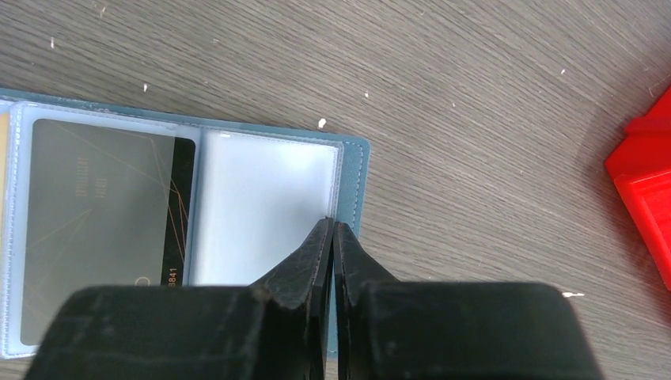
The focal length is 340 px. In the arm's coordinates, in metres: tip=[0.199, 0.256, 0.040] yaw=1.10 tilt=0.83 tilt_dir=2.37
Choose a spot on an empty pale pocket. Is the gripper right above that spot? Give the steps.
Empty pale pocket: pixel (266, 206)
Going straight down, the gripper lands at: (312, 217)
Gap right in the picture ≈ -0.026 m
Gap up in the picture ≈ 0.008 m
Picture right, in the arm's axes = (cos(yaw), sin(yaw)) = (cos(1.10), sin(1.10)) = (0.454, 0.891)
Picture up, in the arm's axes = (-sin(yaw), cos(yaw)) = (-0.891, 0.454)
Move = gap right × picture right + gap up × picture up = -0.026 × (0.454, 0.891) + 0.008 × (-0.891, 0.454) = (-0.019, -0.020) m
Target = tip + move = (0.199, 0.256) + (-0.019, -0.020) = (0.180, 0.236) m
Distance to move = √((-0.019)² + (-0.020)²) = 0.028 m
Lined up (within 0.02 m)? 0.028 ≥ 0.02, so no
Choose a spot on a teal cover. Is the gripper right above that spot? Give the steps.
Teal cover: pixel (354, 182)
Going straight down, the gripper lands at: (312, 217)
Gap right in the picture ≈ 0.021 m
Gap up in the picture ≈ 0.018 m
Picture right, in the arm's axes = (cos(yaw), sin(yaw)) = (cos(1.10), sin(1.10)) = (0.454, 0.891)
Picture up, in the arm's axes = (-sin(yaw), cos(yaw)) = (-0.891, 0.454)
Move = gap right × picture right + gap up × picture up = 0.021 × (0.454, 0.891) + 0.018 × (-0.891, 0.454) = (-0.007, 0.027) m
Target = tip + move = (0.199, 0.256) + (-0.007, 0.027) = (0.192, 0.283) m
Distance to move = √((-0.007)² + 0.027²) = 0.028 m
Lined up (within 0.02 m)? 0.028 ≥ 0.02, so no
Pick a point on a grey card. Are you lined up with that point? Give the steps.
Grey card: pixel (95, 221)
Going straight down, the gripper lands at: (312, 217)
Gap right in the picture ≈ -0.093 m
Gap up in the picture ≈ 0.006 m
Picture right, in the arm's axes = (cos(yaw), sin(yaw)) = (cos(1.10), sin(1.10)) = (0.454, 0.891)
Picture up, in the arm's axes = (-sin(yaw), cos(yaw)) = (-0.891, 0.454)
Move = gap right × picture right + gap up × picture up = -0.093 × (0.454, 0.891) + 0.006 × (-0.891, 0.454) = (-0.048, -0.080) m
Target = tip + move = (0.199, 0.256) + (-0.048, -0.080) = (0.151, 0.176) m
Distance to move = √((-0.048)² + (-0.080)²) = 0.093 m
Lined up (within 0.02 m)? 0.093 ≥ 0.02, so no
